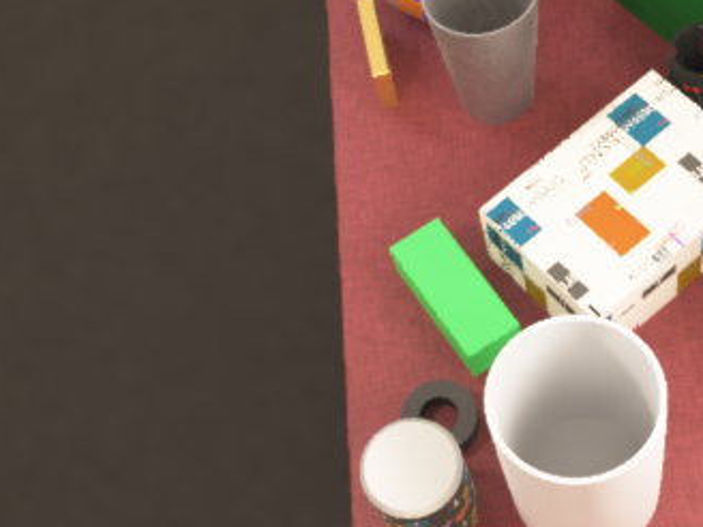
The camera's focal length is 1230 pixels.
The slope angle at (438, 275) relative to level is 0°.
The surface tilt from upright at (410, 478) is 90°.
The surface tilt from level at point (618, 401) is 89°.
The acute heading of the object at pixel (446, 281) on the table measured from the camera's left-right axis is 59°.
